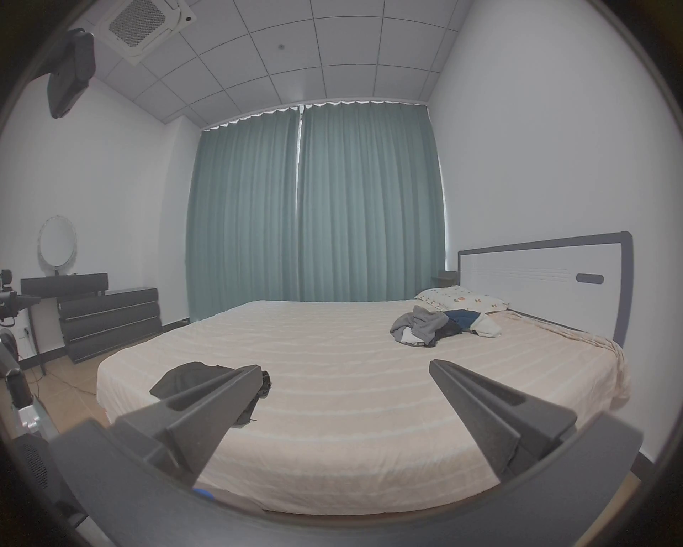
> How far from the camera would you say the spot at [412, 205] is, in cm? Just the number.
192.1
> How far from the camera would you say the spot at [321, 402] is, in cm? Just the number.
39.7
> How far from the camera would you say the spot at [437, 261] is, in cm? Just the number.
196.4
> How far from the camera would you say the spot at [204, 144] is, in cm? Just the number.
201.2
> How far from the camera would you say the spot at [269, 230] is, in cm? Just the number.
203.5
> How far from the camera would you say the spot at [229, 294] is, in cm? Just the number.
209.1
